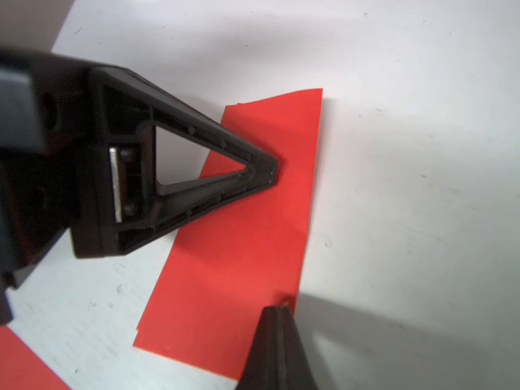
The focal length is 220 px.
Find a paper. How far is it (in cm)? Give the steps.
Pixel: (233, 264)
Endpoints: (196, 366), (307, 90)
Size in pixels = sqrt((307 - 196)^2 + (366 - 90)^2) = 297 px
Physical size: about 15.6 cm
Depth = focal length * physical size / size in pixels = 220 * 15.6 / 297 = 11.6 cm
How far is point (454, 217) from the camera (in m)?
0.106
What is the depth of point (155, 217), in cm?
9.3
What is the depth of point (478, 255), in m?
0.098
